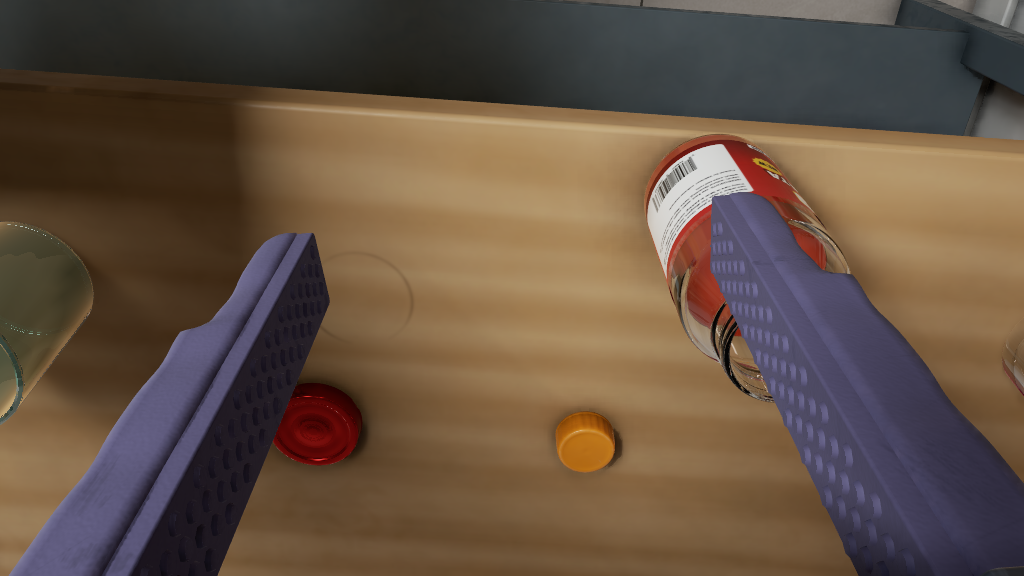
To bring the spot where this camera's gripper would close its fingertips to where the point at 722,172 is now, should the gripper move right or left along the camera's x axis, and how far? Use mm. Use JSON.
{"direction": "right", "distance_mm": 101}

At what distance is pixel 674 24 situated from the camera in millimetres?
1052

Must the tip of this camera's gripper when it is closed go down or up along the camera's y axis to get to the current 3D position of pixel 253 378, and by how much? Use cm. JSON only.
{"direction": "down", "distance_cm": 2.2}

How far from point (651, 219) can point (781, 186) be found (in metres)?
0.074

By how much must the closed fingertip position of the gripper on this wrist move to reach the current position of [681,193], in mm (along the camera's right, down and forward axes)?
(83, -39, 227)

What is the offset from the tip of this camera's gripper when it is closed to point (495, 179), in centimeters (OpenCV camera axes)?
(-1.0, -5.3, 28.6)

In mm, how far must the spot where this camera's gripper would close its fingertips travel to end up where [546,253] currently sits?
310

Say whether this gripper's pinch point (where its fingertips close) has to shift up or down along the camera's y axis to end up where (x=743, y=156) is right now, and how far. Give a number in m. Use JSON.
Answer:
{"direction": "up", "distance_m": 0.058}

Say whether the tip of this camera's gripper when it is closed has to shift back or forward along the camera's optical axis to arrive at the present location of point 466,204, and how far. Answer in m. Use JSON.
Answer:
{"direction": "forward", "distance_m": 0.294}

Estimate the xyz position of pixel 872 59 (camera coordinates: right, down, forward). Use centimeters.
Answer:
(48.1, -30.5, 107.3)

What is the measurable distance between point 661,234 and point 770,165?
0.216 ft

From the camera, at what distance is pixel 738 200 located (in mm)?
157

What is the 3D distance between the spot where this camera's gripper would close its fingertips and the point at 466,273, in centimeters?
31.7

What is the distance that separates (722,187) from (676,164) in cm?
5.2

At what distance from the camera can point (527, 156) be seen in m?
0.448

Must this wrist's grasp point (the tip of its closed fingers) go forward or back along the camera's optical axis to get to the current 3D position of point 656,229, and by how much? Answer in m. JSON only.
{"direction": "forward", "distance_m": 0.244}

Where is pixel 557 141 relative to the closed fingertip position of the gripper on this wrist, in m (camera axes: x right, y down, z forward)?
(0.025, -0.073, 0.275)

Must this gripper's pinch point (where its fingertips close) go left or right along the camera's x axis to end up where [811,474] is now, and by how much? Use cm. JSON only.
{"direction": "right", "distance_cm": 4.1}

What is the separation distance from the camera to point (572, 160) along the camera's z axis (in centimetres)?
44.9

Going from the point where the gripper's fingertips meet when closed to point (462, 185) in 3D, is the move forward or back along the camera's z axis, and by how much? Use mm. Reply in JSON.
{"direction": "forward", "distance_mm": 288}
